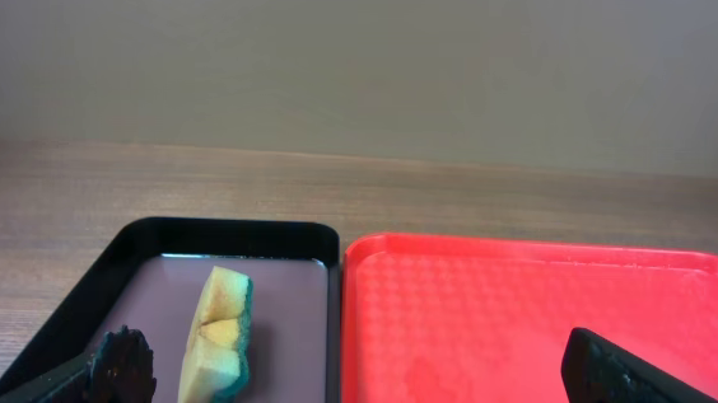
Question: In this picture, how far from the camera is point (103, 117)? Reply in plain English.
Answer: The camera's distance to point (103, 117) comes out to 22.9 inches.

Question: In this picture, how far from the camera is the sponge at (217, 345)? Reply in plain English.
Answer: The camera's distance to the sponge at (217, 345) comes out to 9.8 inches.

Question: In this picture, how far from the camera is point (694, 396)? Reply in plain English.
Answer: The camera's distance to point (694, 396) comes out to 2.5 inches.

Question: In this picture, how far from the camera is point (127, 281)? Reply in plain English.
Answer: The camera's distance to point (127, 281) comes out to 13.6 inches.

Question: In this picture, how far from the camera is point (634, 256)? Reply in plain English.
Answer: The camera's distance to point (634, 256) comes out to 16.6 inches.

